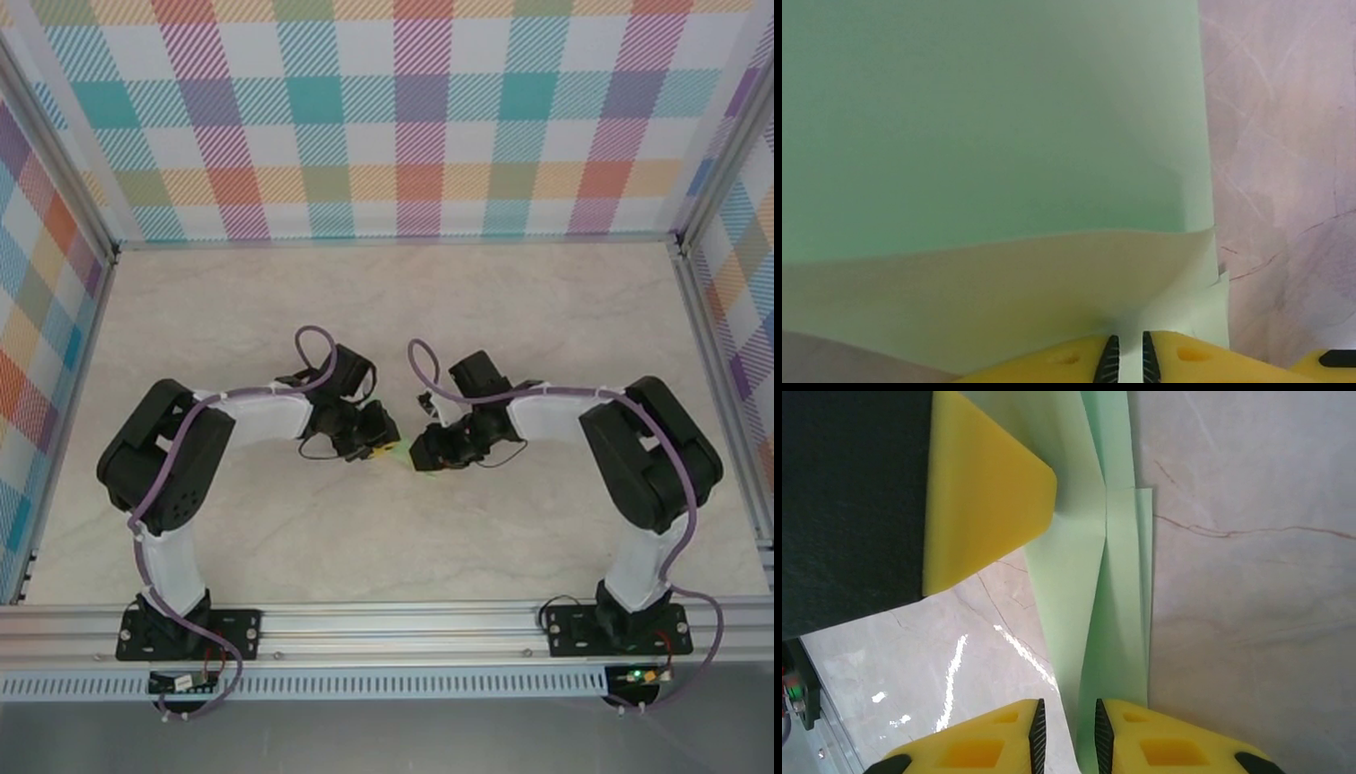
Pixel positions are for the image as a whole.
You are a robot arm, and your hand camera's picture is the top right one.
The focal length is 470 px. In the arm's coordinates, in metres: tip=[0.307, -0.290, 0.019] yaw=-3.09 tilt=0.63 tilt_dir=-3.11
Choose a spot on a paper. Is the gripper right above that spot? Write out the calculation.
Paper: at (962, 104)
Spot straight below the gripper: (1122, 349)
Error right in the picture ≈ -0.023 m
Error up in the picture ≈ 0.055 m
Picture right, in the arm's axes = (cos(yaw), sin(yaw)) = (cos(-3.09), sin(-3.09)) = (-0.999, -0.052)
Picture up, in the arm's axes = (-sin(yaw), cos(yaw)) = (0.052, -0.999)
Move = error right × picture right + error up × picture up = -0.023 × (-0.999, -0.052) + 0.055 × (0.052, -0.999) = (0.026, -0.054) m
Target = tip + move = (0.307, -0.290) + (0.026, -0.054) = (0.333, -0.344) m
Distance to move = √(0.026² + (-0.054)²) = 0.060 m
Lined up (within 0.02 m)? 0.060 ≥ 0.02, so no
